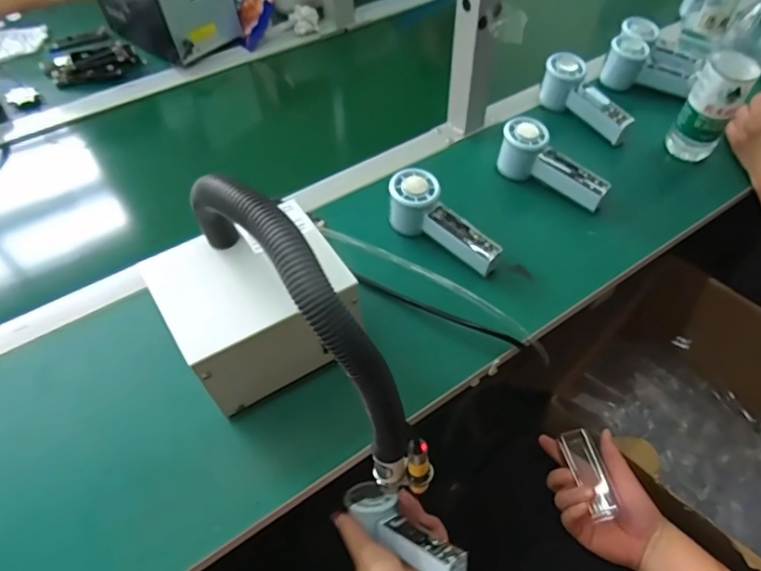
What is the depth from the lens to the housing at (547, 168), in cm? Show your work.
Edge pixels: (501, 141), (610, 185)
Actual size across the view ≈ 15.1 cm
Size in pixels = √((610 − 501)² + (185 − 141)²) = 118 px
Focal length ≈ 530 px
Distance from the camera = focal length × actual size ÷ size in pixels = 530 × 15.1 ÷ 118 = 67.8 cm
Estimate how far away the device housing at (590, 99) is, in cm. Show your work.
Edge pixels: (544, 71), (633, 121)
Actual size across the view ≈ 14.6 cm
Size in pixels = √((633 − 544)² + (121 − 71)²) = 102 px
Distance from the camera = focal length × actual size ÷ size in pixels = 530 × 14.6 ÷ 102 = 75.9 cm
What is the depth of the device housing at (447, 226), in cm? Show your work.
Edge pixels: (388, 190), (501, 249)
Actual size across the view ≈ 15.0 cm
Size in pixels = √((501 − 388)² + (249 − 190)²) = 127 px
Distance from the camera = focal length × actual size ÷ size in pixels = 530 × 15.0 ÷ 127 = 62.6 cm
